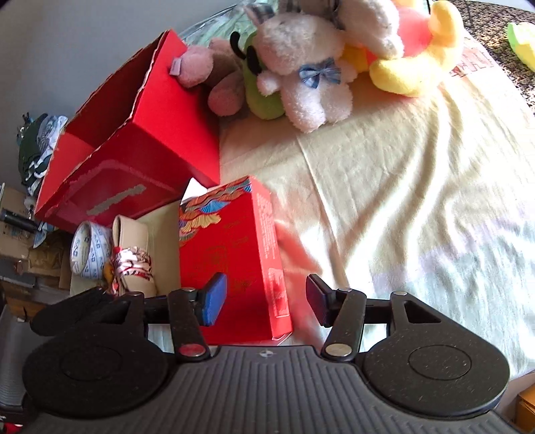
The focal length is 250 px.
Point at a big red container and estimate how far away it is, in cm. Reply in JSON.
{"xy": [140, 140], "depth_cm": 18.6}
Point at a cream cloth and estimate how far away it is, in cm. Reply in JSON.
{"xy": [401, 187], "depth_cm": 18.7}
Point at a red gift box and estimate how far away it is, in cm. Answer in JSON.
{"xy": [231, 254], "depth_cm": 18.0}
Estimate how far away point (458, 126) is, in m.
0.176
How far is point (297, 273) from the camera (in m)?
0.200
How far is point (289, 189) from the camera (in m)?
0.233
